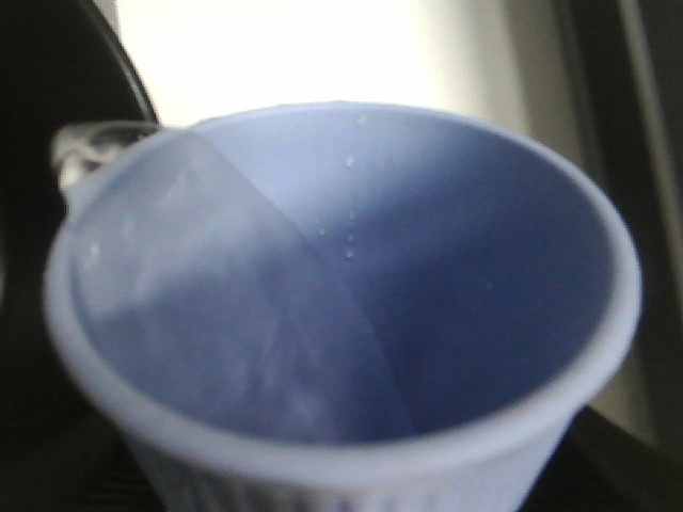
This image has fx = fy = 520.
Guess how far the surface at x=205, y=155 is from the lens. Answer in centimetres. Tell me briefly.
The surface at x=205, y=155 lies at roughly 10.0 centimetres from the camera.
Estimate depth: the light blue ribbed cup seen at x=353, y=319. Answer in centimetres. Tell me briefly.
The light blue ribbed cup seen at x=353, y=319 lies at roughly 13.1 centimetres from the camera.
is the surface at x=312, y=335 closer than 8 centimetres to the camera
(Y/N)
N
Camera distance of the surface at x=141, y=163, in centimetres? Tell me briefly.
From where the picture was taken, the surface at x=141, y=163 is about 8.9 centimetres away.
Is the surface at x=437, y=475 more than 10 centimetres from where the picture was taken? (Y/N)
N
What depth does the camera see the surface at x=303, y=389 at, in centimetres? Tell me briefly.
The distance between the lens and the surface at x=303, y=389 is 12.6 centimetres.
